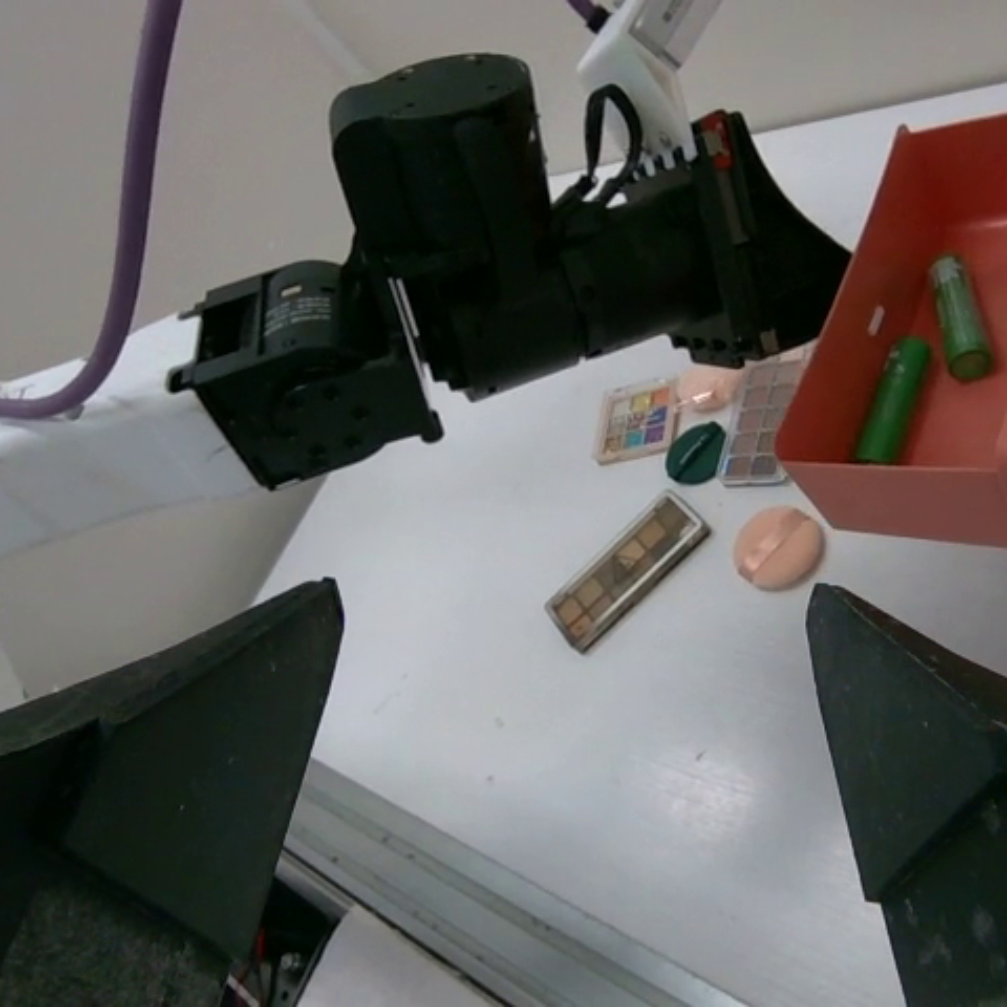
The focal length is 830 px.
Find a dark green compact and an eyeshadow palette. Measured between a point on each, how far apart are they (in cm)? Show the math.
Dark green compact: pixel (693, 456), depth ~ 62.0 cm
Eyeshadow palette: pixel (670, 529), depth ~ 59.7 cm
Difference in the image plane ~ 5.8 cm
Depth difference = 62.0 - 59.7 = 2.3 cm
Straight-line distance = sqrt(difference in the image plane**2 + depth difference**2) = sqrt(5.8**2 + 2.3**2) = 6.2 cm
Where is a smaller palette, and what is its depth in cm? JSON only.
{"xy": [636, 429], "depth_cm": 67.3}
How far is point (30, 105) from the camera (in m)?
0.723
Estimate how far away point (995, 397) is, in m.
0.345
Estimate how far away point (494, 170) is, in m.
0.260
